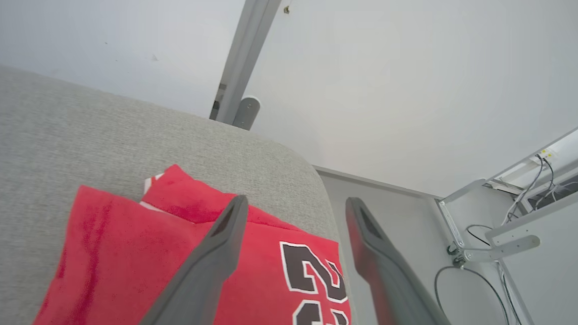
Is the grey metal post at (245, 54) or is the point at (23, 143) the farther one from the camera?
The grey metal post at (245, 54) is further.
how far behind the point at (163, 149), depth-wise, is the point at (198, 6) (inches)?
About 4.0 in further away.
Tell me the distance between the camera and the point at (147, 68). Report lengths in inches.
About 15.8 in from the camera.
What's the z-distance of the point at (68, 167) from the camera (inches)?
I'd estimate 7.6 in.
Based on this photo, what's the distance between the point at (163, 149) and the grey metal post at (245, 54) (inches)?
~10.6 in
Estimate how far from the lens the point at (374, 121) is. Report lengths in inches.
That's 24.9 in.
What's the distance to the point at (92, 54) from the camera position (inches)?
It's 14.3 in away.
